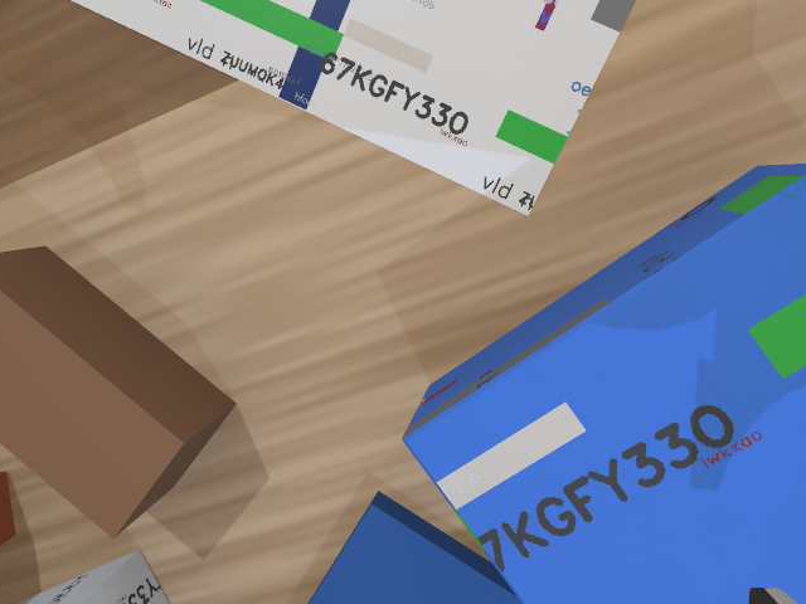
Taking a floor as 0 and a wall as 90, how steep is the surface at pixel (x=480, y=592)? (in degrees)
0
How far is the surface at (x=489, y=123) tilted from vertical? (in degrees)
90
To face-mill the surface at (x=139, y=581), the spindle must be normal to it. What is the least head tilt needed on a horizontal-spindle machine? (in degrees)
0
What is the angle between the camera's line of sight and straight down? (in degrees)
14
